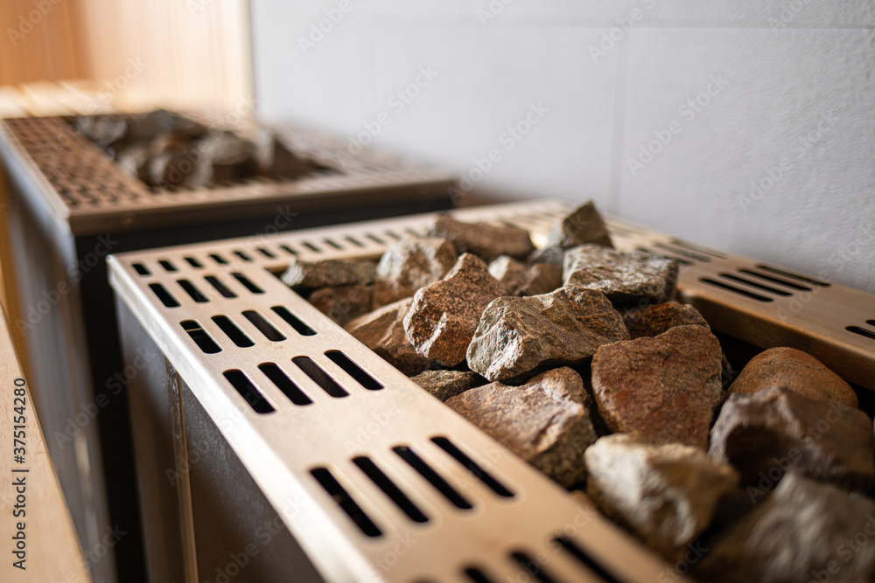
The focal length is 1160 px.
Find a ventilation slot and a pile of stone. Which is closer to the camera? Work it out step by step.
Ventilation slot: at (472, 467), depth ~ 61.8 cm
Pile of stone: at (189, 151), depth ~ 137.6 cm
Compare the depths: 61.8 < 137.6
Closer to the camera: ventilation slot
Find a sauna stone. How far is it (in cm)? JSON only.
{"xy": [542, 333], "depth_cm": 71.9}
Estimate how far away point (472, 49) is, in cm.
129.6
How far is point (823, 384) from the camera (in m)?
0.719
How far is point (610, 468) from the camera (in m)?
0.605
